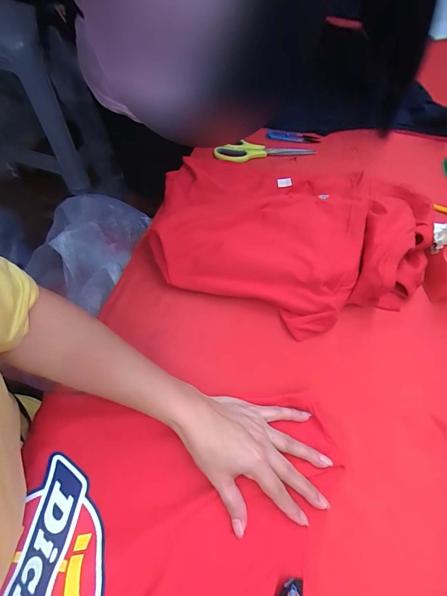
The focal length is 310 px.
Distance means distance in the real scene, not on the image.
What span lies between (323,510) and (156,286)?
12.86 inches

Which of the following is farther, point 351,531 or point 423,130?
point 423,130

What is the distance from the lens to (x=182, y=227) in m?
0.443

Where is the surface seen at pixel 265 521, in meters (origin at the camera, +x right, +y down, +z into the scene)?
(0.042, 0.224, 0.314)

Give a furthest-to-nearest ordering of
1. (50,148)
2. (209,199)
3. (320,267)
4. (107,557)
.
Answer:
(50,148) > (209,199) > (320,267) > (107,557)

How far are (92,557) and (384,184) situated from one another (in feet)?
2.031

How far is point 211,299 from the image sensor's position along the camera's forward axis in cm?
43.4

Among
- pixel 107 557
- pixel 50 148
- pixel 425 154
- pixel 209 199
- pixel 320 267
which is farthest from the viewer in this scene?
pixel 50 148

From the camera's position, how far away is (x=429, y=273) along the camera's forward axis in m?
0.432

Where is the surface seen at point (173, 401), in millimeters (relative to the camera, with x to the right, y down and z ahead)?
(-49, 103, 311)

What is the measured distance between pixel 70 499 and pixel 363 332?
0.393 meters

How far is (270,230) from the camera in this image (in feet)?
1.490

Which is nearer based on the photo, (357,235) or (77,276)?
(357,235)

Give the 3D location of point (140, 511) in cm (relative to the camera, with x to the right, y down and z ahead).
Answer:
(-8.4, 21.5, 31.6)

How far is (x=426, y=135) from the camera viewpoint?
1.987ft

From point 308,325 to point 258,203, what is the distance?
7.82 inches

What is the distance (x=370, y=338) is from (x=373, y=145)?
40.5 centimetres

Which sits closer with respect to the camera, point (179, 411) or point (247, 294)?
point (179, 411)

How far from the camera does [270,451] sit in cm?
32.3

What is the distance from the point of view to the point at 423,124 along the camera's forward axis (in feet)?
1.989

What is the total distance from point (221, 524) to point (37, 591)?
17.3 cm

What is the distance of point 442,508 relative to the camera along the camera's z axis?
329 mm

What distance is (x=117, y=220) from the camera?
2.228 feet
